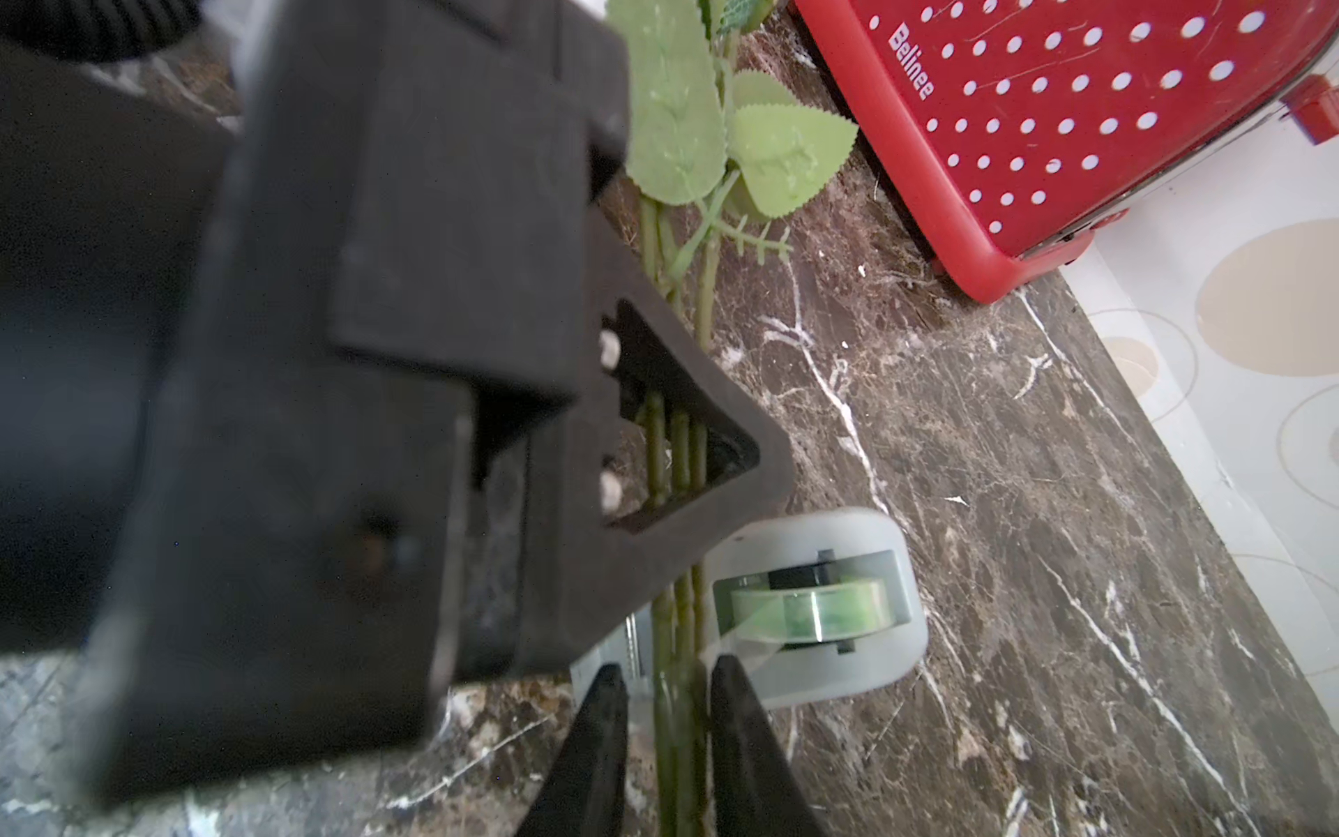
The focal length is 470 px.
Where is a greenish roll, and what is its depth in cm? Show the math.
Pixel: (839, 612)
Endpoints: (734, 619), (890, 606)
Apparent span = sqrt((890 - 734)^2 + (619 - 606)^2) = 157 px
Actual span ≈ 4.7 cm
Depth = focal length * actual span / apparent span = 470 * 4.7 / 157 = 14.1 cm
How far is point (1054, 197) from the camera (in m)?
0.252
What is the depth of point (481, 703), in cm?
14.5
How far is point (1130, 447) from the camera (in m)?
0.360
